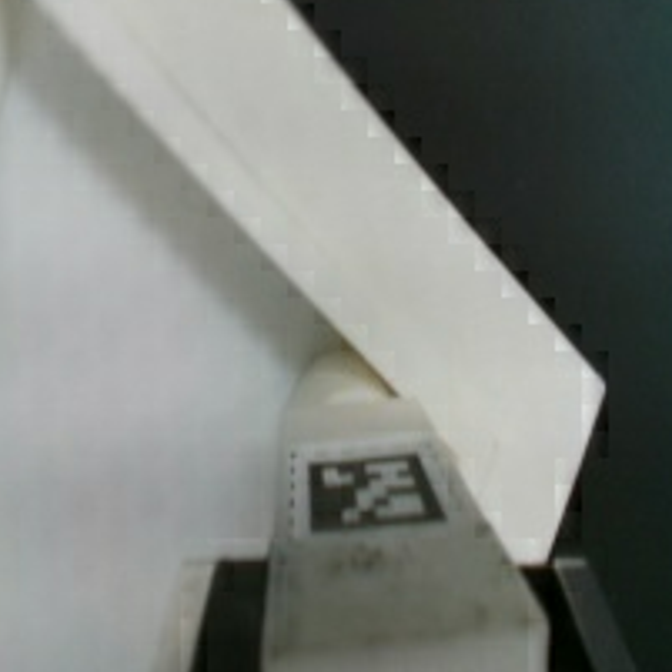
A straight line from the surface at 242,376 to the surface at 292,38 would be 5.6 cm long.
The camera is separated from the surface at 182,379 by 14.3 cm.
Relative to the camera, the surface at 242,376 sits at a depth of 14.5 cm.
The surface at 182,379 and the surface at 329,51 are 6.3 cm apart.
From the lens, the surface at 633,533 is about 16.8 cm away.
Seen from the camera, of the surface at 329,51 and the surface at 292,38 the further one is the surface at 329,51.
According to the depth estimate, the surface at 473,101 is 14.6 cm from the camera.
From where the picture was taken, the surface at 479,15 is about 14.4 cm away.
